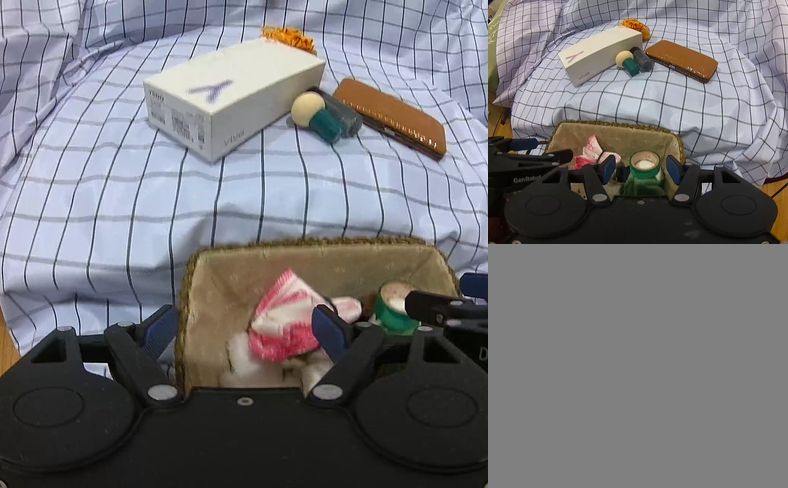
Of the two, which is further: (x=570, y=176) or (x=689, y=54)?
(x=689, y=54)

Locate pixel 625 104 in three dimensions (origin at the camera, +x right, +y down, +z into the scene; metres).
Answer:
(-0.026, -0.031, 0.229)

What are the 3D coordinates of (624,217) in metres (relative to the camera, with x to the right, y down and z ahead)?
(-0.007, 0.036, 0.045)

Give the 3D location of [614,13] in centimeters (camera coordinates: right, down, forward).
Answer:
(-10.3, -40.7, 39.2)

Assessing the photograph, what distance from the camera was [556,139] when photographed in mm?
235

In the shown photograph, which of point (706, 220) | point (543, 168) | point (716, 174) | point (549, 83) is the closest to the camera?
point (706, 220)

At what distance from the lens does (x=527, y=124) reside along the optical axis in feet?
0.831

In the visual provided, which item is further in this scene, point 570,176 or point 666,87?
point 666,87

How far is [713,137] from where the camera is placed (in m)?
0.205

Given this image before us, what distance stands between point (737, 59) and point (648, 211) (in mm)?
356

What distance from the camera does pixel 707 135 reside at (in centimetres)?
20.7

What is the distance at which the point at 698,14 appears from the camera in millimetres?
320

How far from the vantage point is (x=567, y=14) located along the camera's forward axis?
356mm

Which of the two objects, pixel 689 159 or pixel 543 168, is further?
pixel 689 159

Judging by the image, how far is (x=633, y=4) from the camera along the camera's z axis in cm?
35.7

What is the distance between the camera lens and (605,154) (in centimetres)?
22.3

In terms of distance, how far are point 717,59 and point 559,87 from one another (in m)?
0.386

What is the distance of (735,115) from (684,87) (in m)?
0.107

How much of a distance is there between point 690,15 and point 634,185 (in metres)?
0.495

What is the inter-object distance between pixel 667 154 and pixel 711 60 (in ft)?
0.715

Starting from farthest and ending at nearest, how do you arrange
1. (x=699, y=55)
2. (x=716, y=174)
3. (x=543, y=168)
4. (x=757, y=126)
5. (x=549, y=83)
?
(x=549, y=83) > (x=699, y=55) > (x=757, y=126) > (x=543, y=168) > (x=716, y=174)

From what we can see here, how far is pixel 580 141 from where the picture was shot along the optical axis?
273mm

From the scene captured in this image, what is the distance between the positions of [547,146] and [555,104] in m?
0.092
